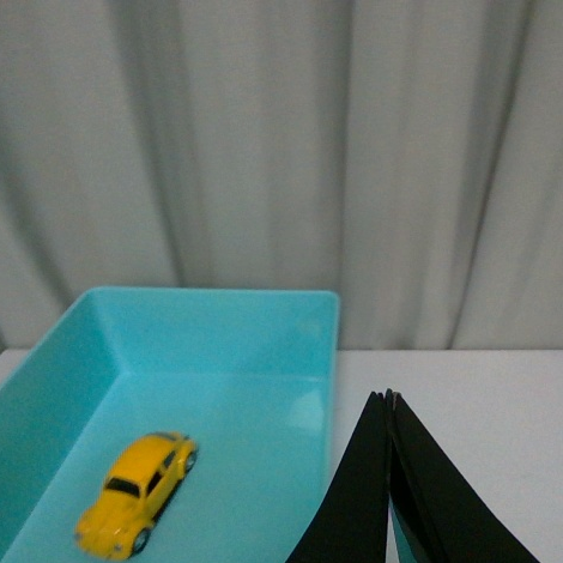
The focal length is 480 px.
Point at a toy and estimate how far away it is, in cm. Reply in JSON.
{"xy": [113, 532], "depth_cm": 32.8}
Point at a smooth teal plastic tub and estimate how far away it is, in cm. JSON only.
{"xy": [65, 424], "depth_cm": 41.1}
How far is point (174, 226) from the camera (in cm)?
45.9
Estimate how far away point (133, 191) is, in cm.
42.0
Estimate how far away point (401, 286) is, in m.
0.49
